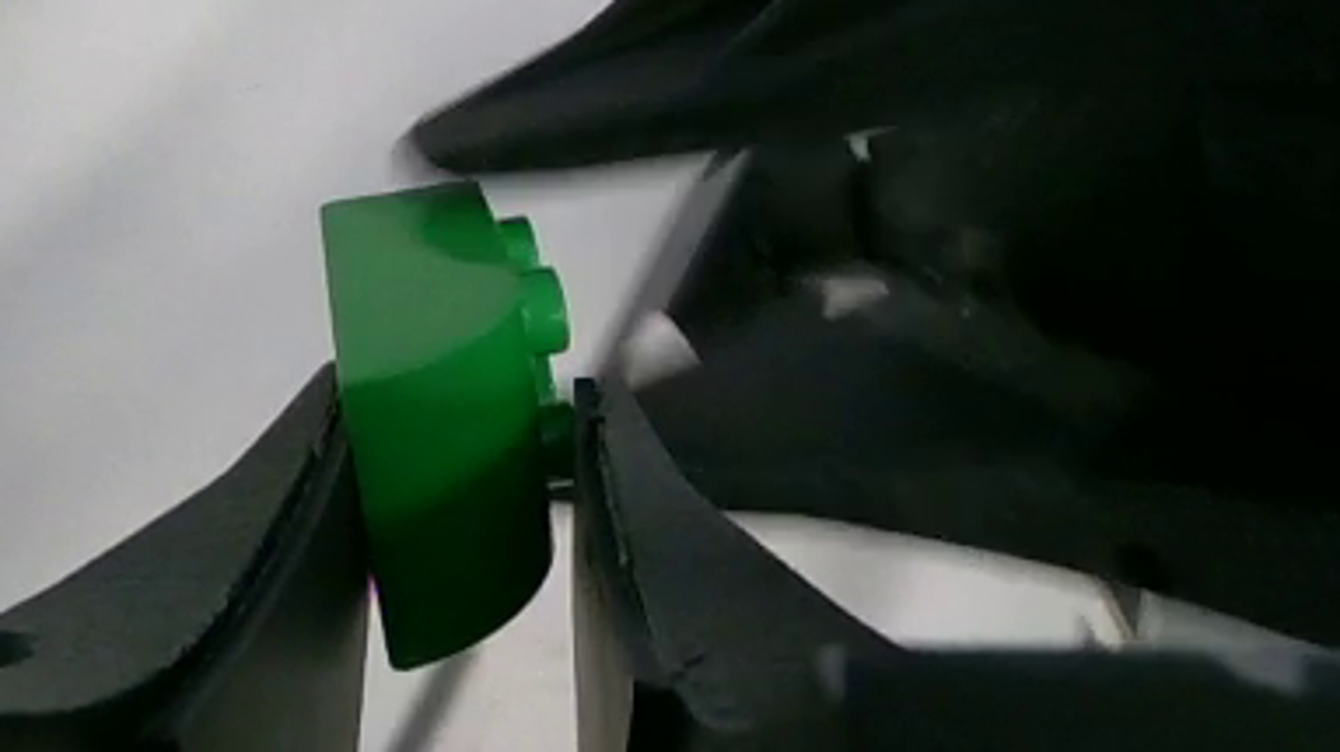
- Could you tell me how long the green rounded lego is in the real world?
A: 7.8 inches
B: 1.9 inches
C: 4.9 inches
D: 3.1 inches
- B
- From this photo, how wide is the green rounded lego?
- 0.8 inches.
